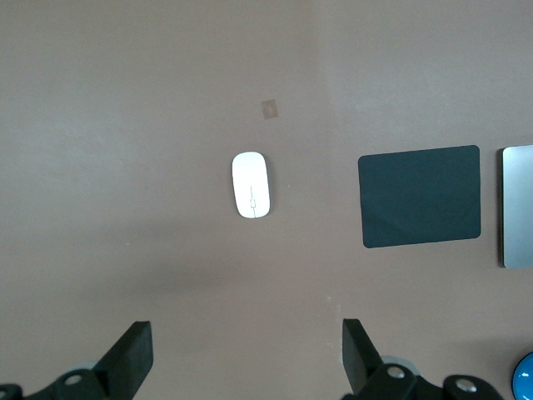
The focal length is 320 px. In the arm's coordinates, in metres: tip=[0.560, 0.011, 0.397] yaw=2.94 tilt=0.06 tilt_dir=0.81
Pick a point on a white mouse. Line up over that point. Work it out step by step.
White mouse: pixel (248, 167)
Spot straight below the gripper: (271, 206)
Offset right in the picture ≈ -0.037 m
Offset up in the picture ≈ 0.069 m
Picture right, in the arm's axes = (cos(yaw), sin(yaw)) = (cos(2.94), sin(2.94)) = (-0.980, 0.200)
Picture up, in the arm's axes = (-sin(yaw), cos(yaw)) = (-0.200, -0.980)
Move = offset right · picture right + offset up · picture up = -0.037 · (-0.980, 0.200) + 0.069 · (-0.200, -0.980) = (0.022, -0.075) m
New position = tip + move = (0.560, 0.011) + (0.022, -0.075) = (0.582, -0.064) m
Distance to move = √(0.022² + (-0.075)²) = 0.078 m
Lined up before moving (within 0.02 m)? 0.078 ≥ 0.02, so no
